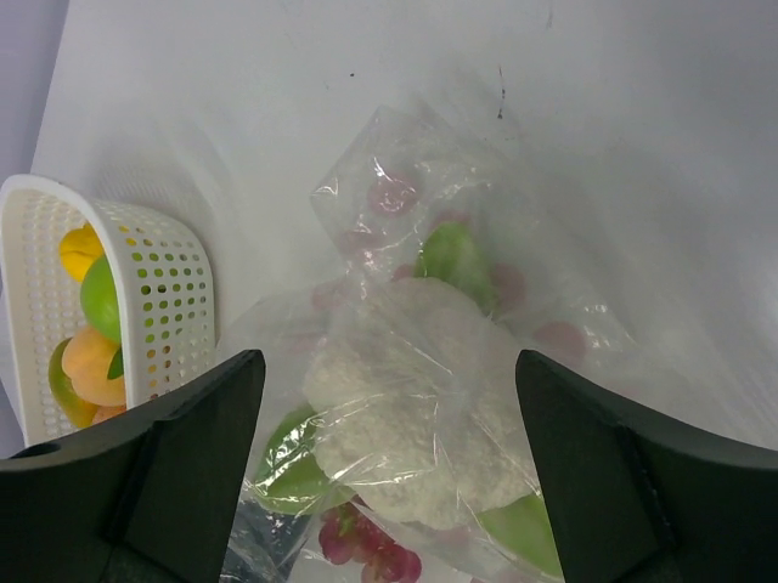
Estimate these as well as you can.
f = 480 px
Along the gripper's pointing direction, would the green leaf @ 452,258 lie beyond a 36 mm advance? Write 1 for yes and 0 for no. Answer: 1
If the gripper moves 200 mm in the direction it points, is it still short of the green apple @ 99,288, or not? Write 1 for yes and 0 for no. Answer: 0
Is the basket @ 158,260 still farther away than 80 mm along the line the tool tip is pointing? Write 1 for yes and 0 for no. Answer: 1
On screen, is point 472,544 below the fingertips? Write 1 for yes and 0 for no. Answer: 1.
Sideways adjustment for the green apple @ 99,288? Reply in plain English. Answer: Should be 206 mm left.
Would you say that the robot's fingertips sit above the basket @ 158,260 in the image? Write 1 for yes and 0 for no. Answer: 0.
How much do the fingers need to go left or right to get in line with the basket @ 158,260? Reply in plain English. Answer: Close to 164 mm left.
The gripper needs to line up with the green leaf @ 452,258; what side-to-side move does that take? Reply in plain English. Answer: My estimate is 32 mm right.
